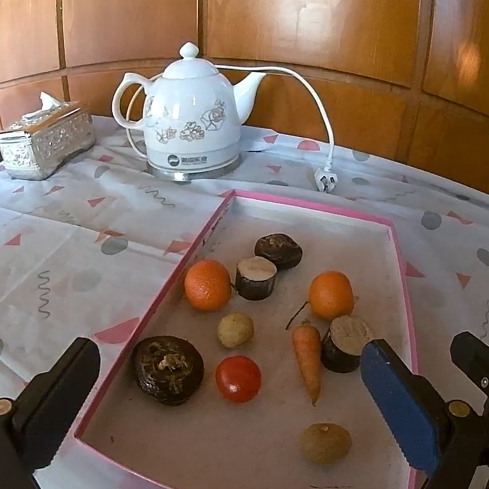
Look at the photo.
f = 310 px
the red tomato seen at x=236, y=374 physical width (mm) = 28
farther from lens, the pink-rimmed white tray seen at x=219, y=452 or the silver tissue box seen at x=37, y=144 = silver tissue box
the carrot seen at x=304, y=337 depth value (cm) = 21
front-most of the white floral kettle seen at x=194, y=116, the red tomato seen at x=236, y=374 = red tomato
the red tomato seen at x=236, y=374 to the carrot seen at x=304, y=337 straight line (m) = 0.06
